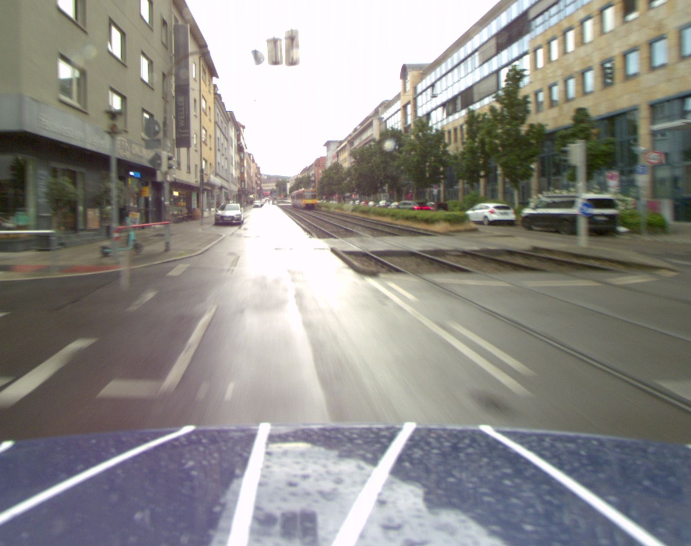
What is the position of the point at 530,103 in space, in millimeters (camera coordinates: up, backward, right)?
(11677, -30633, 12222)

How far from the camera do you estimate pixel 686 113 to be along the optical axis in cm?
2414

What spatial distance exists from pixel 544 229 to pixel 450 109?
30.4 meters

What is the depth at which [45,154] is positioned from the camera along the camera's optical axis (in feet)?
39.4

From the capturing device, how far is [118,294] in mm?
7373

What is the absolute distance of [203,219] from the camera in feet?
106

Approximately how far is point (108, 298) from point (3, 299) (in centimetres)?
179

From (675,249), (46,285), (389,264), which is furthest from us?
(675,249)

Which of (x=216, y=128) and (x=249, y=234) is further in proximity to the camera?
(x=216, y=128)

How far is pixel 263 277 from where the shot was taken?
8622 millimetres

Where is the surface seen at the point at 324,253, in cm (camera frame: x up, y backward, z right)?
(58, -1248, -69)

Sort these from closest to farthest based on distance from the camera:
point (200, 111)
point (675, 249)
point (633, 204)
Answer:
point (675, 249)
point (633, 204)
point (200, 111)

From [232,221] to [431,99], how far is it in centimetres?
3777

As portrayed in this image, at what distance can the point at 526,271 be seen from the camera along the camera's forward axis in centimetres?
1097

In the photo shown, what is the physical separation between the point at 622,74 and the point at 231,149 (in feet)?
152

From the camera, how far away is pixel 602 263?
1196 cm

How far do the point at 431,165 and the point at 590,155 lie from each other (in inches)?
936

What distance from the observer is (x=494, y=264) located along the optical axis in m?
12.0

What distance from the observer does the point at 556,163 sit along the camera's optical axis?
129ft

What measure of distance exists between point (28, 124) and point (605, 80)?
103ft

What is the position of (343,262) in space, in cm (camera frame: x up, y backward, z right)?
(30, -1093, -13)

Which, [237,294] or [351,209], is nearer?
[237,294]

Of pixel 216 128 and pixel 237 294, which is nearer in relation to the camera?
pixel 237 294
